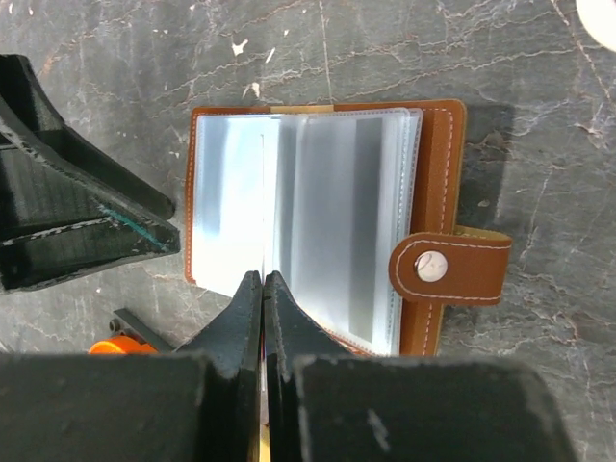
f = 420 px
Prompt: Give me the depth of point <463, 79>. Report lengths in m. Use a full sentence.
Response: The camera sees point <463, 79> at a depth of 0.157 metres.

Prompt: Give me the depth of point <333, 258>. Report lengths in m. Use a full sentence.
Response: The camera sees point <333, 258> at a depth of 0.177 metres.

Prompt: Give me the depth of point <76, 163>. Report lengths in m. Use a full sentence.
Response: The camera sees point <76, 163> at a depth of 0.216 metres.

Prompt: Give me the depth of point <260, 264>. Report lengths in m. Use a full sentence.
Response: The camera sees point <260, 264> at a depth of 0.204 metres.

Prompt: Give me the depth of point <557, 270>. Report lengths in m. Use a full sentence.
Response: The camera sees point <557, 270> at a depth of 0.147 metres.

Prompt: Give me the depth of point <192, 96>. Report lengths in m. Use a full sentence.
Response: The camera sees point <192, 96> at a depth of 0.238 metres.

